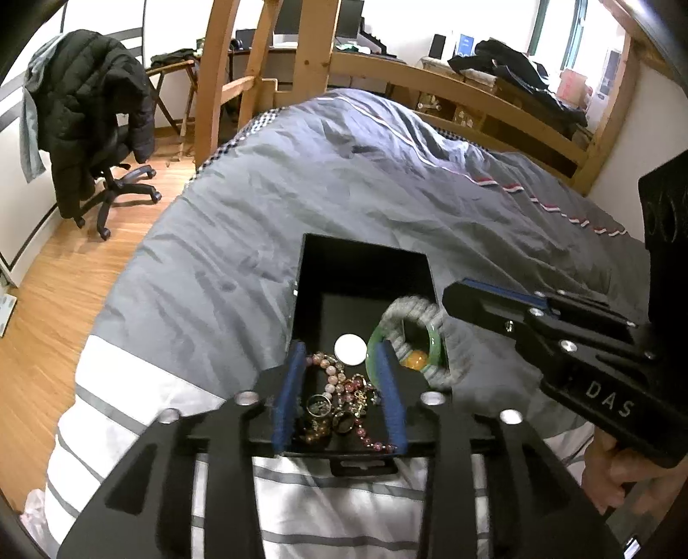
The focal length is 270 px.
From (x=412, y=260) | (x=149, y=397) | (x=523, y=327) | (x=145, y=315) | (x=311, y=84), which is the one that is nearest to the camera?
(x=523, y=327)

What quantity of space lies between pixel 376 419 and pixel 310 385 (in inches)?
2.56

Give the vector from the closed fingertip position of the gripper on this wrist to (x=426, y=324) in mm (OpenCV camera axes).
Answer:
(68, -4, 72)

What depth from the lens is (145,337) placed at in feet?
0.51

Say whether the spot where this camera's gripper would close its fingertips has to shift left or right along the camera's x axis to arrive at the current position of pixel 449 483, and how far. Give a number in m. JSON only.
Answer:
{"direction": "right", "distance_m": 0.026}

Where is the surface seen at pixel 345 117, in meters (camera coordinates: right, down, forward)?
(0.007, -0.279, 0.375)

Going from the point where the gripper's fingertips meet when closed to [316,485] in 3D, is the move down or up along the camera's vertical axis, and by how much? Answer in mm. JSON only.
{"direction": "down", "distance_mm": 115}

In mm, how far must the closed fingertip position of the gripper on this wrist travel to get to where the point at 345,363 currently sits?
105

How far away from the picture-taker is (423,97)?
142.6cm

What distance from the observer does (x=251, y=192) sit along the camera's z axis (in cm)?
27.4

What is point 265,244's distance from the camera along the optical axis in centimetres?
26.3

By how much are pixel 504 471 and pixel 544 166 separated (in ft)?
3.57

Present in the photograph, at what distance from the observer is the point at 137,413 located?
0.12 meters

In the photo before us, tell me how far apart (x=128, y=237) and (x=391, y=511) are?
4.612ft

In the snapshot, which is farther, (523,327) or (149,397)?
(149,397)

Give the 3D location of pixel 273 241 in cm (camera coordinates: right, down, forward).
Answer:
(-7.0, -4.6, 26.8)

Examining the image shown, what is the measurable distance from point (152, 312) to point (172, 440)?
15.5 centimetres

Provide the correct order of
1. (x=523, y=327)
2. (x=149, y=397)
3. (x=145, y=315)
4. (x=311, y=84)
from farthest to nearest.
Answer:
(x=311, y=84) > (x=145, y=315) > (x=149, y=397) > (x=523, y=327)

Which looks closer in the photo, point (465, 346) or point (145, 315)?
point (145, 315)

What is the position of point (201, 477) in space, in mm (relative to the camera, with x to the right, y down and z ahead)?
(-98, 135, 130)

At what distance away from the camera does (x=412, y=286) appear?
0.26 metres

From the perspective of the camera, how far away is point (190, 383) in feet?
0.52

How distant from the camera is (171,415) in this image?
6.4 cm

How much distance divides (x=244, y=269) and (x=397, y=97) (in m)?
1.70

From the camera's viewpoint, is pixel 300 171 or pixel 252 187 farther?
pixel 300 171

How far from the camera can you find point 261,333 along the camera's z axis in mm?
217

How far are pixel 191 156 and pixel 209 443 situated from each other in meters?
1.95
